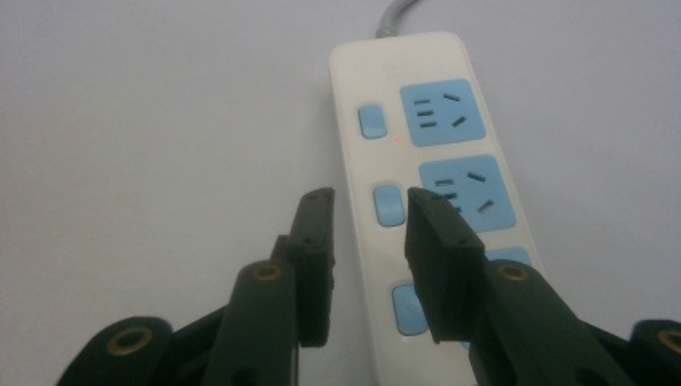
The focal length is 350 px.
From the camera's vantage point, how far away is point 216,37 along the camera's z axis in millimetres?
222

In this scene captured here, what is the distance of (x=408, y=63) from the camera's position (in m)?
0.17

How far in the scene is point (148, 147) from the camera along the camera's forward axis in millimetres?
194

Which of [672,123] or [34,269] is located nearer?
[34,269]

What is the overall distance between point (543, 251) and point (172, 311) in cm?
17.8

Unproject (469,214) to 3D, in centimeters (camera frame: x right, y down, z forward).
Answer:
(5.4, 0.9, 14.4)

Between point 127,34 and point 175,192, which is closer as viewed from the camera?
point 175,192

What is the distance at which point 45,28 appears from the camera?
9.00 inches

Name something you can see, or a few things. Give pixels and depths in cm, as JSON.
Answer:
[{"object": "power strip", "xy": [426, 176], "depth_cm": 15.1}]

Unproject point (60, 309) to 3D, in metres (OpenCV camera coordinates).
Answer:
(-0.132, 0.055, 0.163)

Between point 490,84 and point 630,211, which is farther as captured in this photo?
point 490,84

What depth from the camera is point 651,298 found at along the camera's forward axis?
0.522 ft

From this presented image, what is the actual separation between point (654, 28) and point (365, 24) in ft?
0.59

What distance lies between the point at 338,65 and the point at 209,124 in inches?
3.18

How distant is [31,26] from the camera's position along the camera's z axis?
229mm

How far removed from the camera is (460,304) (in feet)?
0.24

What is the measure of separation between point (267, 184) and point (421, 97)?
89 mm

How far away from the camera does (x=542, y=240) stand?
17.0cm
